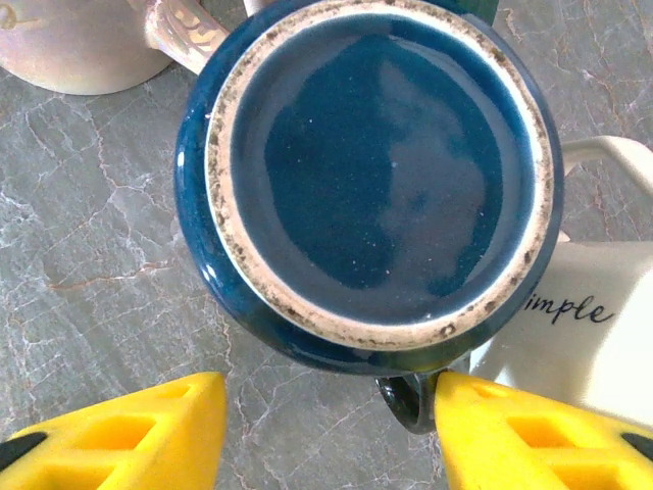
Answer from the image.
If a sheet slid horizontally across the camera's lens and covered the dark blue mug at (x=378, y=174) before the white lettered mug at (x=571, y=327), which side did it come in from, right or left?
left
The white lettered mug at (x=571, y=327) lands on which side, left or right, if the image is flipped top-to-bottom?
right
